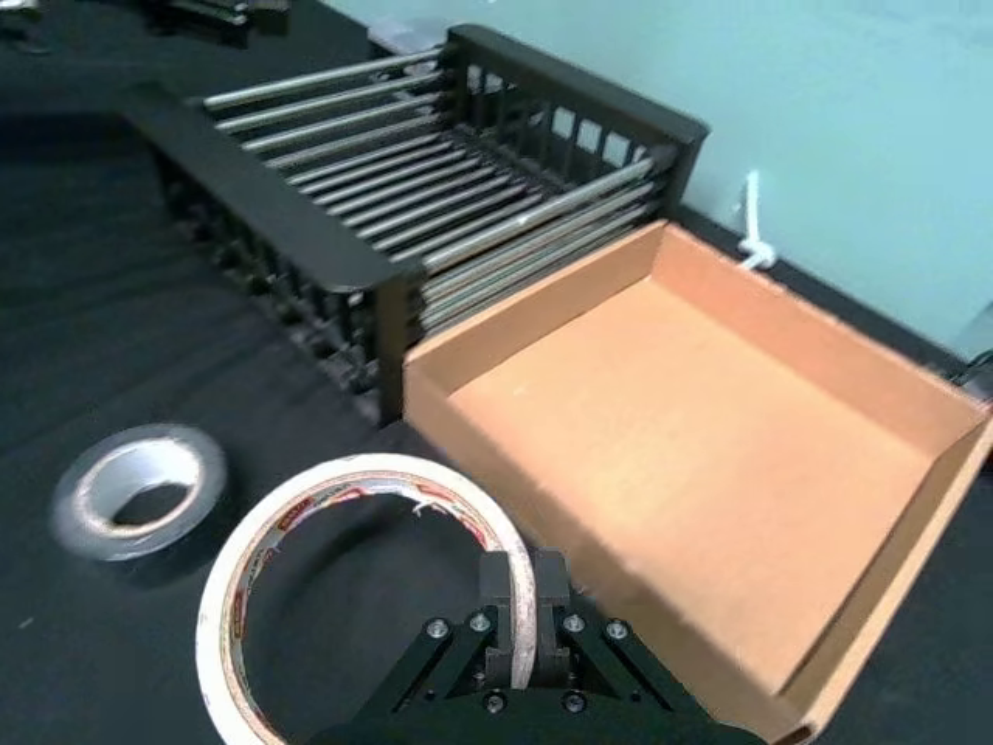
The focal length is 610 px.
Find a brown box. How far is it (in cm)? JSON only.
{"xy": [750, 477], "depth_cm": 29.0}
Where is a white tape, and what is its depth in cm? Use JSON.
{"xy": [335, 481], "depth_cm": 18.7}
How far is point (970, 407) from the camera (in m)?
0.29
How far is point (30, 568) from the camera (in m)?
0.23
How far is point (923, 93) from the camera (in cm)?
34.2
